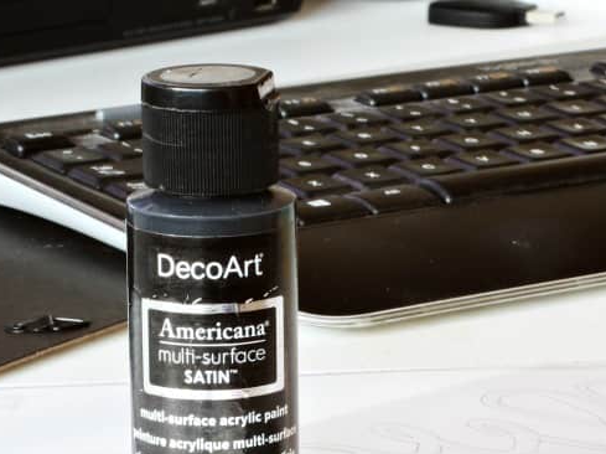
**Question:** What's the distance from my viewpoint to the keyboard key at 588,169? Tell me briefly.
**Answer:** That's 88.1 cm.

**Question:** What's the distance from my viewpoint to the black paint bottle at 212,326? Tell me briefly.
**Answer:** That's 62.9 cm.

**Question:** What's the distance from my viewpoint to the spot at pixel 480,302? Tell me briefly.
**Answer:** That's 82.8 cm.

